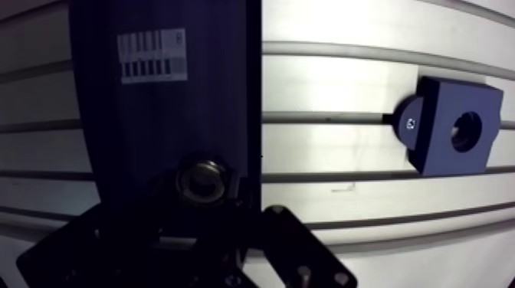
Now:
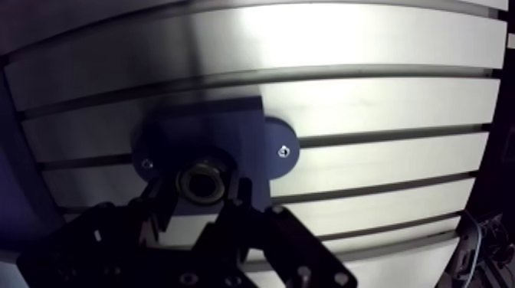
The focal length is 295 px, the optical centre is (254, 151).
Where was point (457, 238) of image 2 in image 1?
out of view
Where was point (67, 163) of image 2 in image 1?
[304, 117]
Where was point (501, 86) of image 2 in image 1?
out of view
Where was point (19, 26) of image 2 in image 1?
out of view
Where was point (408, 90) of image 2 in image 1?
out of view
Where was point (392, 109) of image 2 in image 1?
out of view
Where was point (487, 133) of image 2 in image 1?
out of view
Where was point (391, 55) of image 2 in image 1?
out of view
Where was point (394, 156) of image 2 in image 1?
out of view
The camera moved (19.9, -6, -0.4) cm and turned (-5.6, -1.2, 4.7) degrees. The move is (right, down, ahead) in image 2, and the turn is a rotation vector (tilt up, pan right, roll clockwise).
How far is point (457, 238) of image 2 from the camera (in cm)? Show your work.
Match in image 1: out of view, so can't triangulate
Depth by eye ~ 25.2 cm
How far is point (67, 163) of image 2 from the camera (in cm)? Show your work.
Match in image 1: (304, 117)
Lens distortion: too large to triangulate
Depth by eye ~ 21.6 cm
